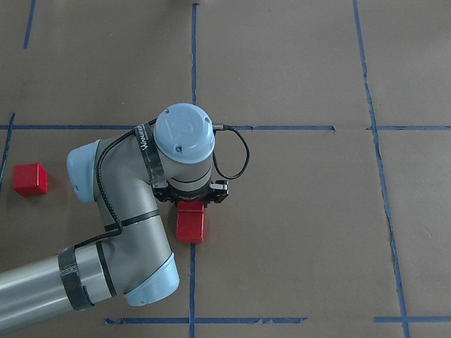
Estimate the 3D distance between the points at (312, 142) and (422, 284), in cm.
35.3
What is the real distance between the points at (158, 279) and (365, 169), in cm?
55.0
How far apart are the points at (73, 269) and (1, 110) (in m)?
0.563
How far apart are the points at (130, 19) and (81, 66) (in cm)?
17.4
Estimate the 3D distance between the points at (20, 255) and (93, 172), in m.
0.390
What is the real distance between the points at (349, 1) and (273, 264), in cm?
69.2
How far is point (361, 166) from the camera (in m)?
0.867
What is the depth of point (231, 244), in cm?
80.5
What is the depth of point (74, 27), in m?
0.989
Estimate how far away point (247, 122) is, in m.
0.902
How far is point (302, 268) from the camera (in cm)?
79.1
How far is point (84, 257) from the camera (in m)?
0.507
